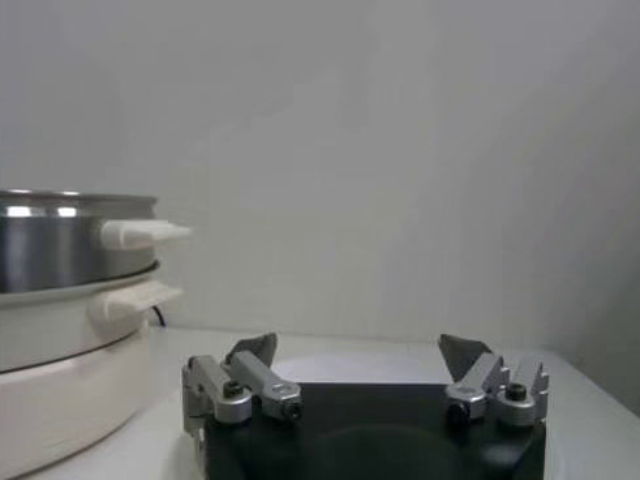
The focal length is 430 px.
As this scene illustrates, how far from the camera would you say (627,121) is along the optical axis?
2.110 feet

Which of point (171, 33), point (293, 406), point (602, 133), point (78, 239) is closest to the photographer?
point (293, 406)

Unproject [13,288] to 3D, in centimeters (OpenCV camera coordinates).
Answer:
(-21.7, 3.5, 31.1)

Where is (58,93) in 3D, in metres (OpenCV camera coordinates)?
(-0.450, -0.252, 0.752)

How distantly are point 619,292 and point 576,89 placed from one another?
333mm

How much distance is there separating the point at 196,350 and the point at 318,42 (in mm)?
517

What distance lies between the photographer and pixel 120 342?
40.0cm

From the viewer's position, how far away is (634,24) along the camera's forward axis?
0.631m

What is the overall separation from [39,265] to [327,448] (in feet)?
0.947

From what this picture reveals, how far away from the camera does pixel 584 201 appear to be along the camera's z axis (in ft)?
2.164

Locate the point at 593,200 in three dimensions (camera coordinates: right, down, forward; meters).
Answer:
(0.438, -0.064, 0.658)

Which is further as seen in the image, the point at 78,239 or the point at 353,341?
the point at 353,341

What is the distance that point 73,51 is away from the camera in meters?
0.743

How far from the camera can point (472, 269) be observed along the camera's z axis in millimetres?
687

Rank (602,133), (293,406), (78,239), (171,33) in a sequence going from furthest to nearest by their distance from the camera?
(171,33), (602,133), (78,239), (293,406)

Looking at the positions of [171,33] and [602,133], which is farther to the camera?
[171,33]

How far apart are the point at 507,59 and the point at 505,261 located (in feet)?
1.049

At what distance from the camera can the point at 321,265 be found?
2.346 feet

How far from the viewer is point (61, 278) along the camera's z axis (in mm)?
335

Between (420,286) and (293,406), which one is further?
(420,286)

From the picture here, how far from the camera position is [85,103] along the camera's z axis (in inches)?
29.41

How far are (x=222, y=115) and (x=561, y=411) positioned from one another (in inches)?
25.21

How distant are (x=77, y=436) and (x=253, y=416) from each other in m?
0.296
